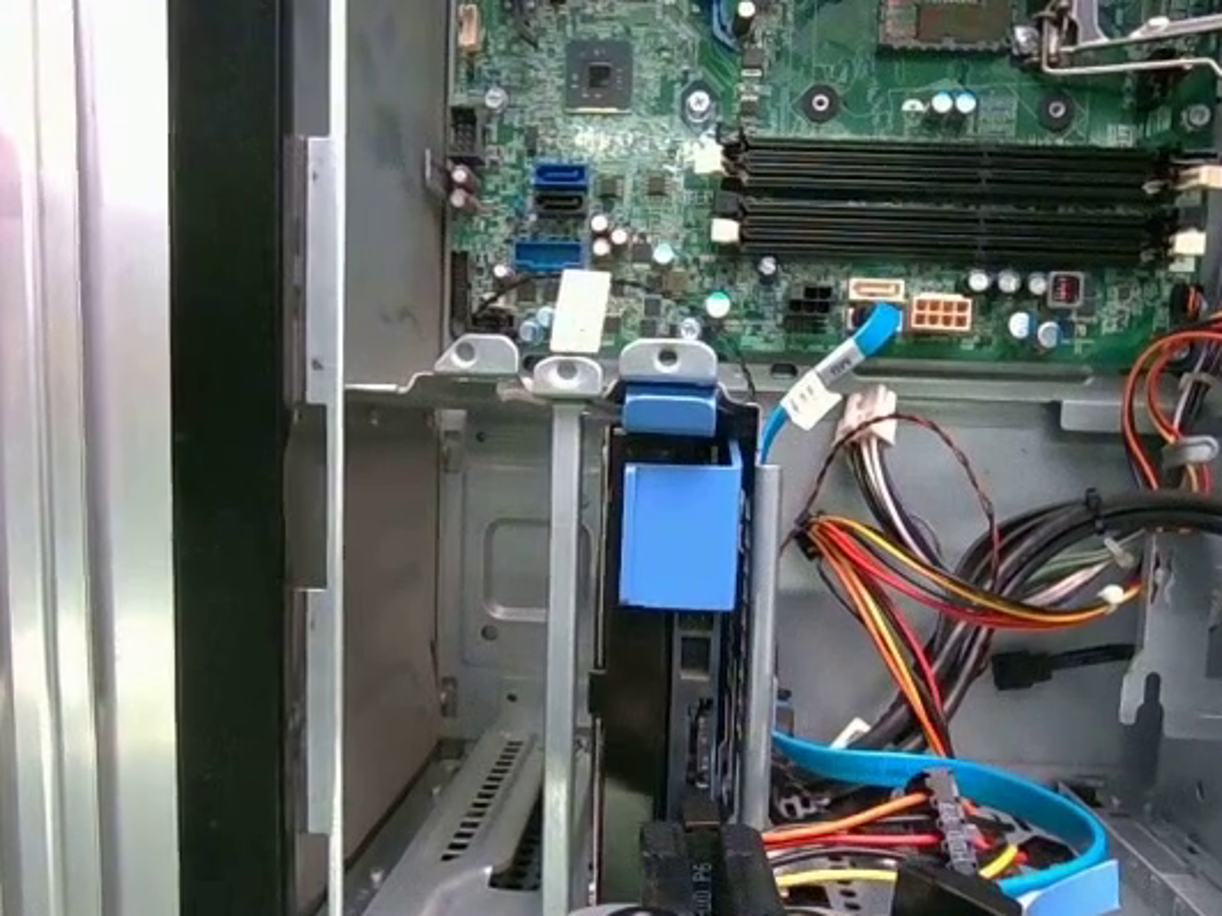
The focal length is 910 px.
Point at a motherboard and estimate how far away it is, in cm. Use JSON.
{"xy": [785, 139], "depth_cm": 28.5}
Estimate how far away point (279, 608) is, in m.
0.15
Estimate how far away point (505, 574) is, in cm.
32.1
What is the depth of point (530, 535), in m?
0.32
